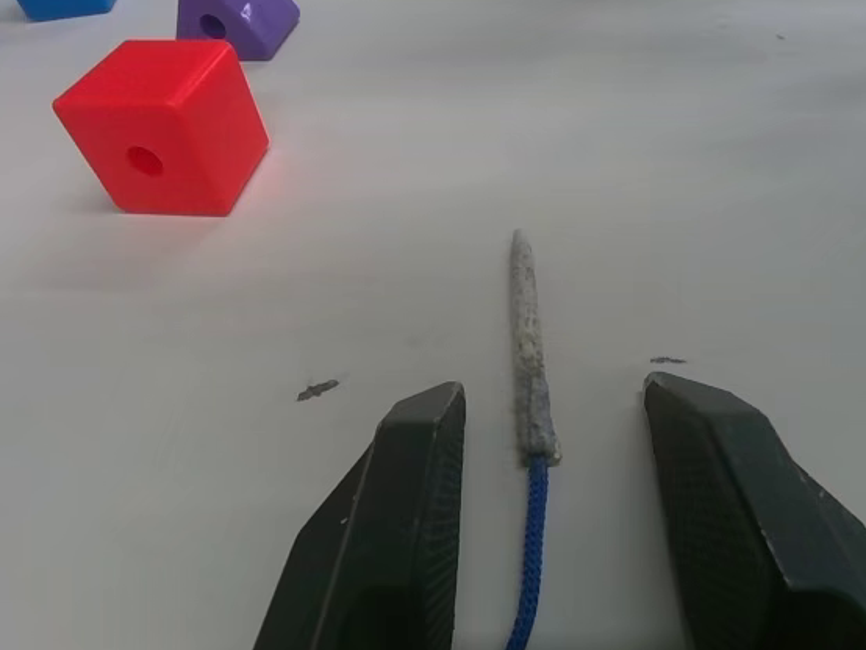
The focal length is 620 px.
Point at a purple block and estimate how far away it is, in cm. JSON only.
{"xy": [238, 5], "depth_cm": 18.1}
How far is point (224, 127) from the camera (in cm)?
14.0
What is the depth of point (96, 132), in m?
0.130
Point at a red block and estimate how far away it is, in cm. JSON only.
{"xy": [161, 116], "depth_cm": 12.6}
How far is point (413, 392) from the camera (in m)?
0.110
